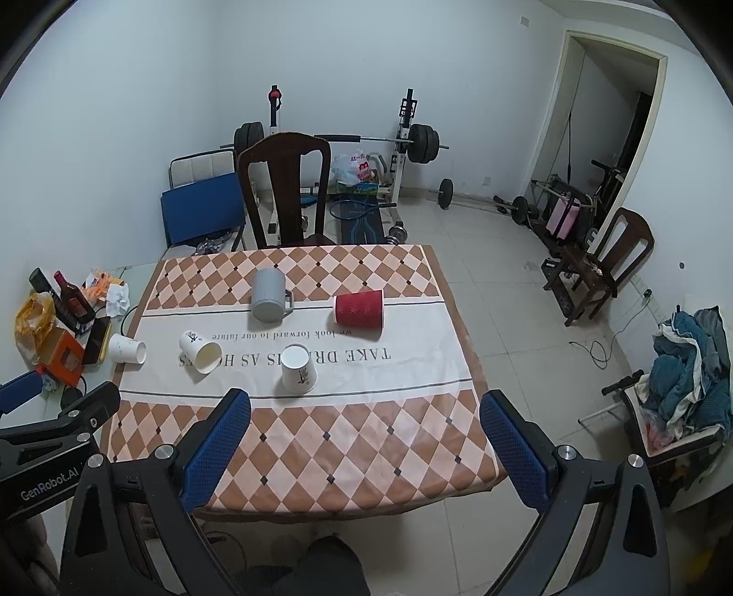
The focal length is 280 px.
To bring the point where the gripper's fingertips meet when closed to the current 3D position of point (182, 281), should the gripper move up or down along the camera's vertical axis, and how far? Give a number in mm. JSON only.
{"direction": "up", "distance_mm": 121}

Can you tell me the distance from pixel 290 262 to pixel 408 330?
1.246 ft

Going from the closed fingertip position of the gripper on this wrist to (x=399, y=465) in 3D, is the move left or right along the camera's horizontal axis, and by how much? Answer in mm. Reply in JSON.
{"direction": "right", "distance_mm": 63}

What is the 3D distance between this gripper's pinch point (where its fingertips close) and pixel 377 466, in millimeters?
401

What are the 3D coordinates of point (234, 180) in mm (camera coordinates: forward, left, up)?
(1236, 673, 677)

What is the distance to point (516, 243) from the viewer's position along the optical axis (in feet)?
7.571

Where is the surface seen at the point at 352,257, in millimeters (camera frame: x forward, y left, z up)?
(799, 33, 152)

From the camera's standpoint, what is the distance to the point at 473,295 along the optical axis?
5.833ft

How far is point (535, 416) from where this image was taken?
1234mm

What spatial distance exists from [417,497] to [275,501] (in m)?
0.249

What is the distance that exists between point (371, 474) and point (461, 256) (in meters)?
1.911

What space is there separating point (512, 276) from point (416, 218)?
0.963 m

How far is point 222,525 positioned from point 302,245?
136.0 centimetres

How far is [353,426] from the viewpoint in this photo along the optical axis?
19.53 inches

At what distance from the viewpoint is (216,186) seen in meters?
1.209

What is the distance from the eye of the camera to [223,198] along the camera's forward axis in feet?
4.120

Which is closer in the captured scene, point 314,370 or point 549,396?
point 314,370

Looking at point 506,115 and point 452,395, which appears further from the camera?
point 506,115

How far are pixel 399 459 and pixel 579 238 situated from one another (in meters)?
2.853

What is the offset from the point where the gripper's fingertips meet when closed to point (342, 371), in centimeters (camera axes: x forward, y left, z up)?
(44.0, 4.6, -8.8)

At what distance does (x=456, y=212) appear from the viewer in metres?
2.510

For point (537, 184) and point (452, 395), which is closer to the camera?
point (452, 395)

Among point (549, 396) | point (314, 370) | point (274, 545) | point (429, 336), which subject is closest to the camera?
point (314, 370)

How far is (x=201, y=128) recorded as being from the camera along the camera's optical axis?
139.5 centimetres

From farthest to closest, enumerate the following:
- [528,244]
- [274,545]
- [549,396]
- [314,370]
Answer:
[528,244]
[549,396]
[274,545]
[314,370]

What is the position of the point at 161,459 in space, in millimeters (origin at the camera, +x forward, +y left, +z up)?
(64, 65, -48)

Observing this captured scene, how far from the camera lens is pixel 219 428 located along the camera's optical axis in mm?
89
